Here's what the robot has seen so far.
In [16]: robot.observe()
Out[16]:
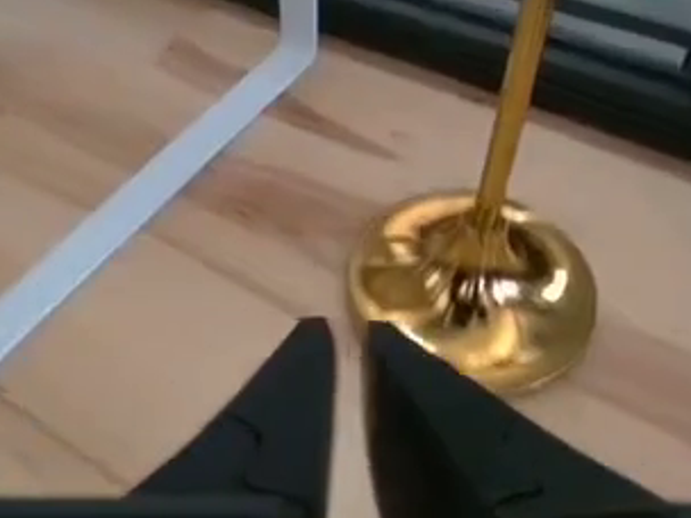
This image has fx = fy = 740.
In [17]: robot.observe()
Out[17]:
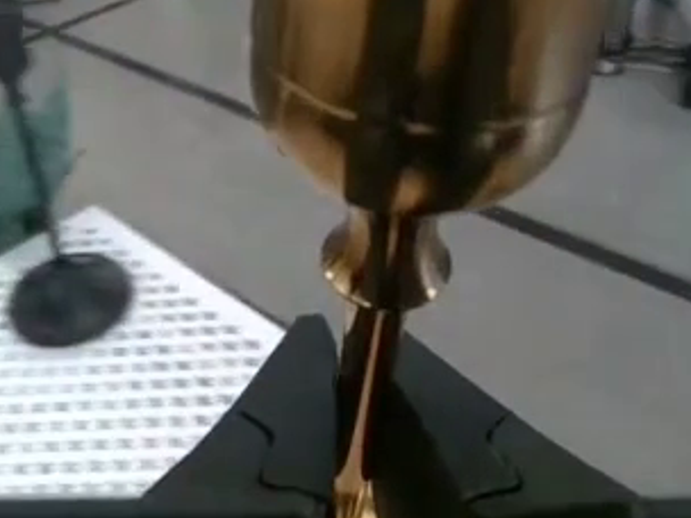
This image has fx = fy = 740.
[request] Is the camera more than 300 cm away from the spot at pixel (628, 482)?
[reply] No.
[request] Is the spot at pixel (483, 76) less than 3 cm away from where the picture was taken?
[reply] No.
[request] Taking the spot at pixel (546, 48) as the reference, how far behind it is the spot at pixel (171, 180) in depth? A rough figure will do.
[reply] Approximately 219 cm.
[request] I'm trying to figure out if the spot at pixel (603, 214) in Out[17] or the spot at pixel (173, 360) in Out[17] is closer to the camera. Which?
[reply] The spot at pixel (173, 360) in Out[17].
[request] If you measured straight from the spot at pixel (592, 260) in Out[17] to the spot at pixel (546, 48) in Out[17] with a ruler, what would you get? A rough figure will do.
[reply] Approximately 199 cm.
